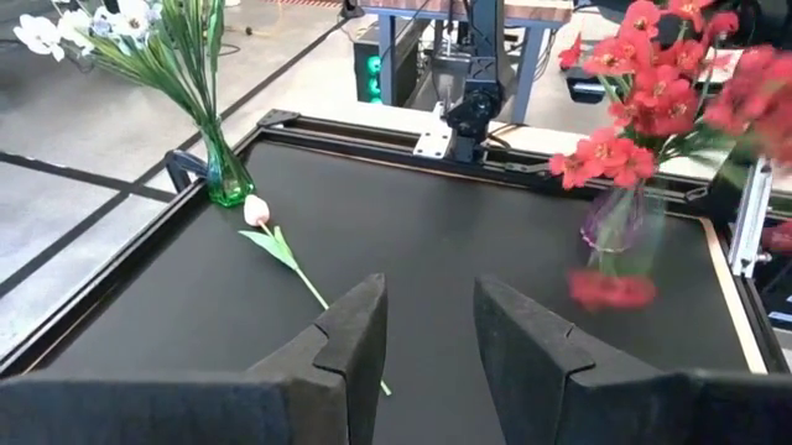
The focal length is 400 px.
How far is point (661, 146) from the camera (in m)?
0.382
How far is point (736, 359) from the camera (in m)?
0.408
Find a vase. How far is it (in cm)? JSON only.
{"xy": [229, 183], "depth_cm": 58.0}
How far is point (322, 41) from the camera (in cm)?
348.9
